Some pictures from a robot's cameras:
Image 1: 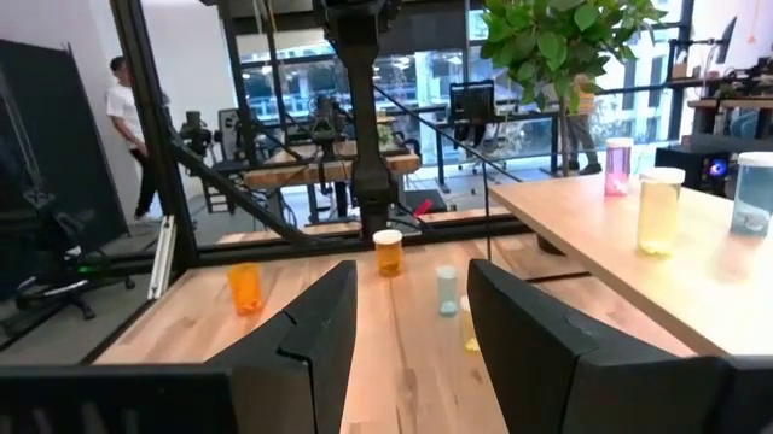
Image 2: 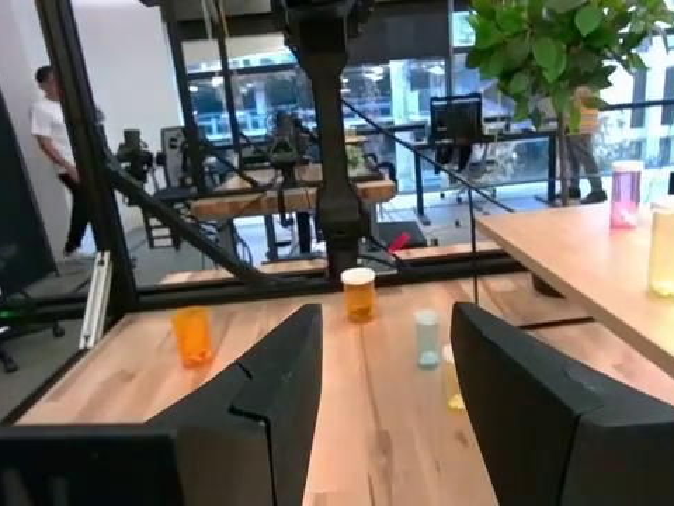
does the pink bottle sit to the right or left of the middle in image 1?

right

